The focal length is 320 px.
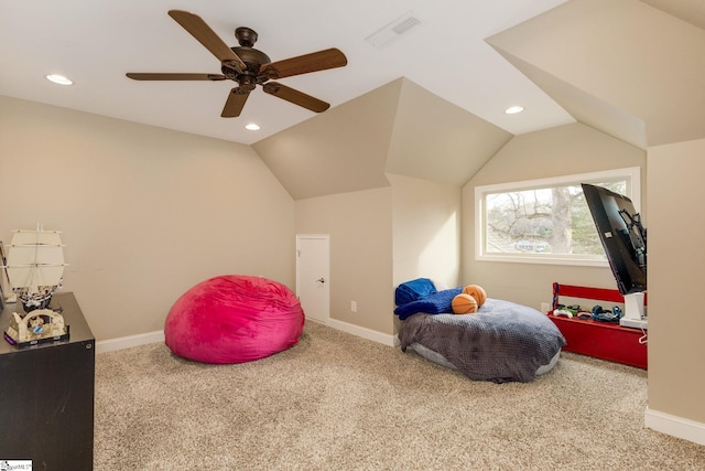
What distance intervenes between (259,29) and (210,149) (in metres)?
2.51

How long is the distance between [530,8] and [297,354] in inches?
132

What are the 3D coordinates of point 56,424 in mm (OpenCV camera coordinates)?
(-1177, 750, 1286)

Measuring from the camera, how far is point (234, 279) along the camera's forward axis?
365 centimetres

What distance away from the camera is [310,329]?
14.0ft

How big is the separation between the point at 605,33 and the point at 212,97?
296 centimetres

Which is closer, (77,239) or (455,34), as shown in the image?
(455,34)

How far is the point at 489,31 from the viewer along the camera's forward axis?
2.04m

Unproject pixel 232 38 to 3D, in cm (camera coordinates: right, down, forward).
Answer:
(-79, -130, 213)

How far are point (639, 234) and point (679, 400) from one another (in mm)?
1485

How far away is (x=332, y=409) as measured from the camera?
230 cm

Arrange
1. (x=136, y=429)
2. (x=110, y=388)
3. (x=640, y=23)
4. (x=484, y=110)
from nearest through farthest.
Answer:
(x=640, y=23), (x=136, y=429), (x=110, y=388), (x=484, y=110)

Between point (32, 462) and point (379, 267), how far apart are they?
3.01 m

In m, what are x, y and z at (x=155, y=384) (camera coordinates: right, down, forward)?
(-1.64, 1.24, 2.70)

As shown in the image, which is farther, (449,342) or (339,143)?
(339,143)

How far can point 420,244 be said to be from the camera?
13.1 ft

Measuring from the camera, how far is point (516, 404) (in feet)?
7.72

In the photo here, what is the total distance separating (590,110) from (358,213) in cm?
245

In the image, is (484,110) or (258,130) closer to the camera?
(484,110)

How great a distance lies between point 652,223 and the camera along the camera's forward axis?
2.06m

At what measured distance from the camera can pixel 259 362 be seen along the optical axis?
315 cm

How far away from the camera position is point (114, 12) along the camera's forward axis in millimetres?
1870

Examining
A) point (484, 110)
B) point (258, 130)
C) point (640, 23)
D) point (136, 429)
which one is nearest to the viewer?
point (640, 23)
